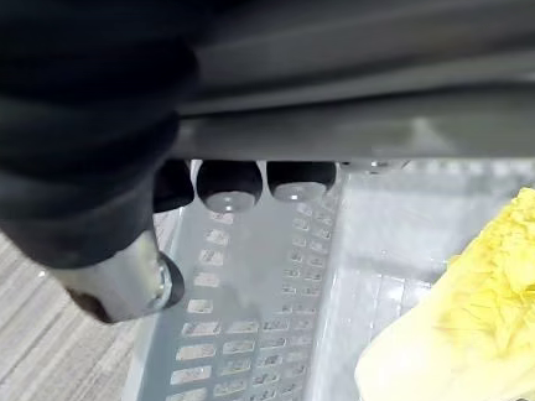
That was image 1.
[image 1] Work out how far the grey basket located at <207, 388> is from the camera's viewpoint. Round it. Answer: 22 cm.
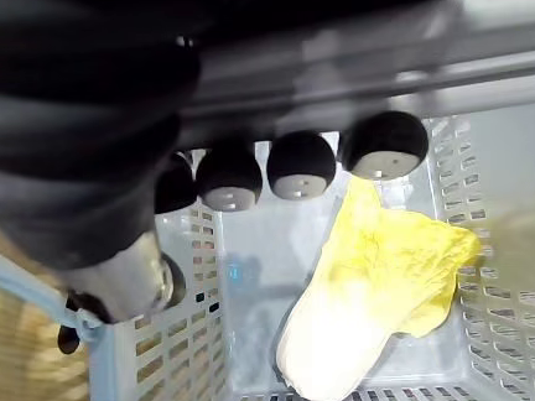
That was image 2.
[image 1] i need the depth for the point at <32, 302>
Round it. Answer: 83 cm.
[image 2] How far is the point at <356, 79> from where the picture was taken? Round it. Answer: 8 cm.
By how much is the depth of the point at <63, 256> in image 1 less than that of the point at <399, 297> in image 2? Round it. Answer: 23 cm.
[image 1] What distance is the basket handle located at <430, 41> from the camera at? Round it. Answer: 6 cm.
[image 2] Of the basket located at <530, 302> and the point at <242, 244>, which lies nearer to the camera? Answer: The basket located at <530, 302>.
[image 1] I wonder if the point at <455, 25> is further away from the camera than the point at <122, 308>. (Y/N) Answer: N.
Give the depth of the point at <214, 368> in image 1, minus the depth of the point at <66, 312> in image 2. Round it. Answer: 4 cm.
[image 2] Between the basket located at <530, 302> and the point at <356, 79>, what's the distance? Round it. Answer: 23 cm.
